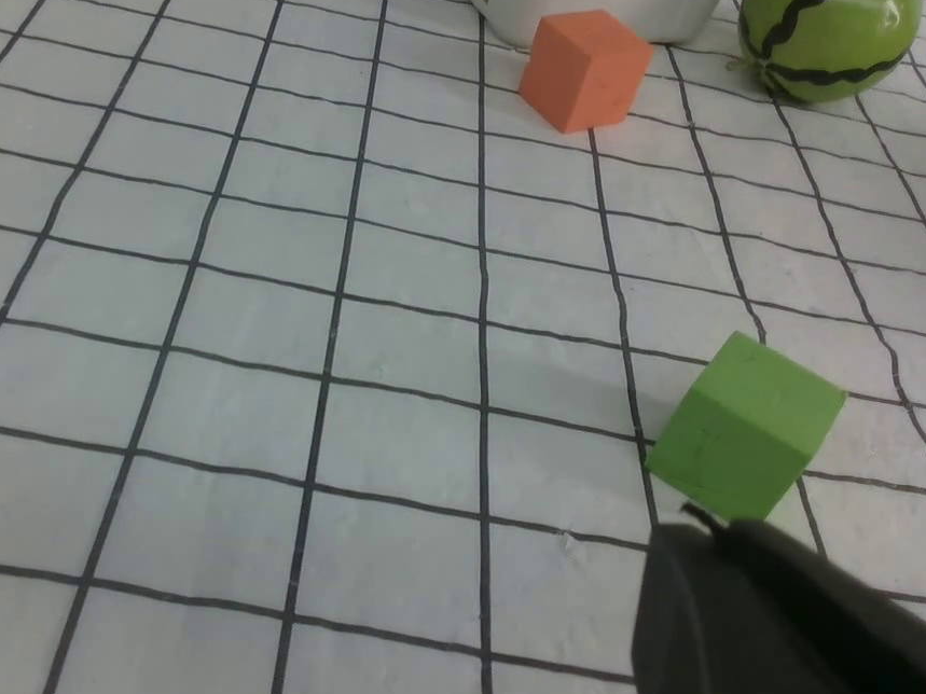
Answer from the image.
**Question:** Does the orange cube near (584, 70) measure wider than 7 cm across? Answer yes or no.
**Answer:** no

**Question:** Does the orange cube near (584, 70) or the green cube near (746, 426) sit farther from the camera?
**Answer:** the orange cube

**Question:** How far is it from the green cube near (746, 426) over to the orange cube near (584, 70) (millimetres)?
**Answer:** 181 mm

